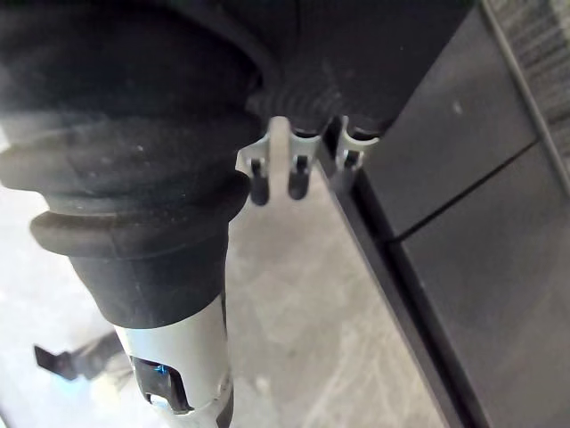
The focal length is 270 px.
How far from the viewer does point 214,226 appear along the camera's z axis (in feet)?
0.19

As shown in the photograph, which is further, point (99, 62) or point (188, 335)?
point (188, 335)

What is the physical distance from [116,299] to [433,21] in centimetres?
8.6

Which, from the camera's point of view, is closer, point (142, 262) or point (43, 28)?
point (43, 28)

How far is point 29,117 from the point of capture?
0.04 m

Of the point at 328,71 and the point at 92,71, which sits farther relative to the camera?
the point at 328,71

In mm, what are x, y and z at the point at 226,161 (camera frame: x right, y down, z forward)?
(-11, -14, 59)

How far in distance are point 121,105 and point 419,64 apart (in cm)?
6.4

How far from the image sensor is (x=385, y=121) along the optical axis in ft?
0.29

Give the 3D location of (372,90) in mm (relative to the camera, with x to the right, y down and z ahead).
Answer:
(25, -35, 71)

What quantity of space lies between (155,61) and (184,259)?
0.04m

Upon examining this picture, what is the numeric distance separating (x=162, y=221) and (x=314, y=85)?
4.8 centimetres

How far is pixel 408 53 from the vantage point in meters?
0.06

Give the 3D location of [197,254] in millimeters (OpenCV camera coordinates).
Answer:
(-18, 7, 61)

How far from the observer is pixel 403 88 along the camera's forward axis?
2.82 inches

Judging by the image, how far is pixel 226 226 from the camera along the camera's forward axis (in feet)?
0.22

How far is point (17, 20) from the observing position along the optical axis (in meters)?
0.03

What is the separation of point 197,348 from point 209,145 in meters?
0.05

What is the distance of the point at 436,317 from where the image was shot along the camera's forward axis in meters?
0.24

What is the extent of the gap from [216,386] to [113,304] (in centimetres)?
3.8

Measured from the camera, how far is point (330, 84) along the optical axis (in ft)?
0.22
